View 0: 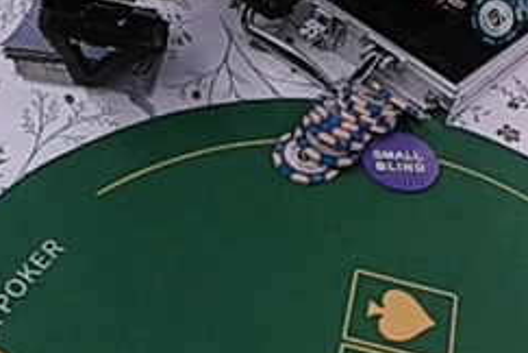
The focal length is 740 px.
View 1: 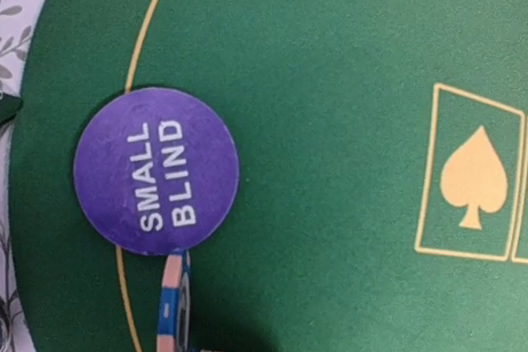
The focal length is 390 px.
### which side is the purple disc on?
left

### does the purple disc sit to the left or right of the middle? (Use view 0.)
right

